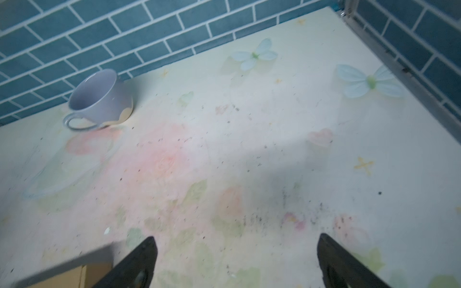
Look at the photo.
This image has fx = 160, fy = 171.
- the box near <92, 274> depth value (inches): 8.8
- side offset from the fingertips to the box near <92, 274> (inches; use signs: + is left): 7.7
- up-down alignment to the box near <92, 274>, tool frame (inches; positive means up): -6.1
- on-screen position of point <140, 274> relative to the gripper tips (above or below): below
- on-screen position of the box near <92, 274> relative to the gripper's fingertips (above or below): below
